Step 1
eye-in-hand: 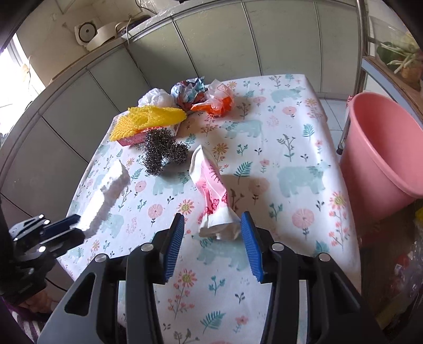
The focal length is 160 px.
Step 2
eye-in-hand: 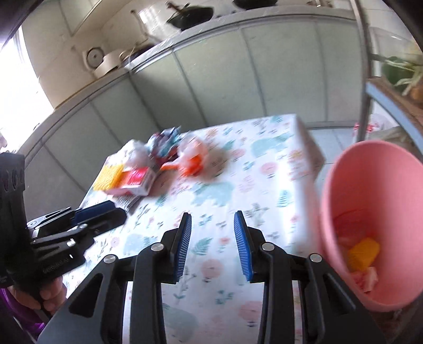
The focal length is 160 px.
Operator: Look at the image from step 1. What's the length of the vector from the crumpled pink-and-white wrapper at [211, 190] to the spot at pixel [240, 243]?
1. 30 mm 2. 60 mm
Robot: 2. 60 mm
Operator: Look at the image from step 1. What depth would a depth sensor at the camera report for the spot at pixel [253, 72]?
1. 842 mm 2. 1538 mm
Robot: 1. 842 mm
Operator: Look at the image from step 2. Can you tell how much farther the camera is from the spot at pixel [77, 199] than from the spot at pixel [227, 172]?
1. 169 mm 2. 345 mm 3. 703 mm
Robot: 2. 345 mm
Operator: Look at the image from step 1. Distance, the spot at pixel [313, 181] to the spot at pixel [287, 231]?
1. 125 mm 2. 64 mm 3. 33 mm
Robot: 2. 64 mm
